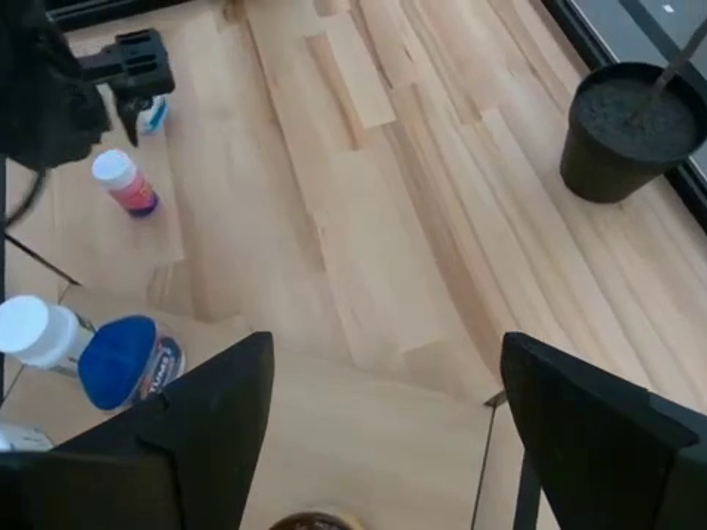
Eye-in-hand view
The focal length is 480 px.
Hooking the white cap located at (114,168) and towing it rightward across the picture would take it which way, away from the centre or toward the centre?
Toward the centre
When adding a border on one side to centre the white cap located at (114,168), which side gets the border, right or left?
Left
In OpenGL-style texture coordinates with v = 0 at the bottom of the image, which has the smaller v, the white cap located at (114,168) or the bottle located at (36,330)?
The bottle
